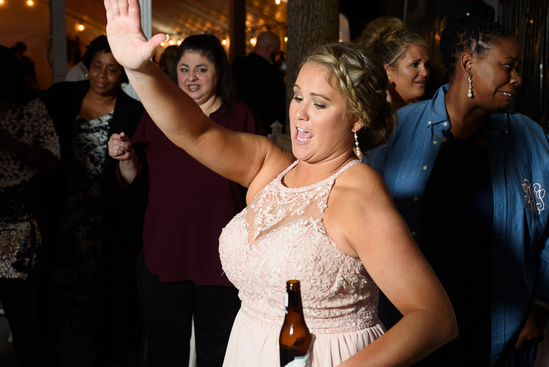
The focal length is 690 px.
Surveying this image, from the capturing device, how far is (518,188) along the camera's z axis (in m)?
2.03

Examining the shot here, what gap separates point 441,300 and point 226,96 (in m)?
1.73

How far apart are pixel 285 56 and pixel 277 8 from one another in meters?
1.33

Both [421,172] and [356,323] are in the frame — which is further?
[421,172]

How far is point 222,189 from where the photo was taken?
271 centimetres

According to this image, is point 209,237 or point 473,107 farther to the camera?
point 209,237

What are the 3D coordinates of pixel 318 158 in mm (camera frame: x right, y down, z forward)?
(104, -60, 1611)

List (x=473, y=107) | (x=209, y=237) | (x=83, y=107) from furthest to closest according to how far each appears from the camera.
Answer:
(x=83, y=107) → (x=209, y=237) → (x=473, y=107)

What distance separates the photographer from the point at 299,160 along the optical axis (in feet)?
5.51

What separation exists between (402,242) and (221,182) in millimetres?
1430

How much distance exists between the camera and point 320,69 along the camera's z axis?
61.5 inches

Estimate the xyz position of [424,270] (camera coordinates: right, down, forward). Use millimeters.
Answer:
(292, 169, 1330)

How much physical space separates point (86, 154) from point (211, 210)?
3.01 feet

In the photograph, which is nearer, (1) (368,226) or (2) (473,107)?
(1) (368,226)

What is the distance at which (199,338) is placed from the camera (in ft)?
9.28

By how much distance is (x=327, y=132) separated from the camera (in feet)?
5.15

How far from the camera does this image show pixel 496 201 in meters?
2.02

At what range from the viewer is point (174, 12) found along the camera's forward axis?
1060 centimetres

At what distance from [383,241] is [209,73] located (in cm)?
160

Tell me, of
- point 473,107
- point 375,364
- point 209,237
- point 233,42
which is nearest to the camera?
point 375,364

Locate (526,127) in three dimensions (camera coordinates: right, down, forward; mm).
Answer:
(783, -174, 2100)

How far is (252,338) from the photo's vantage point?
1.60 metres

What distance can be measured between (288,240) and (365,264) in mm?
185
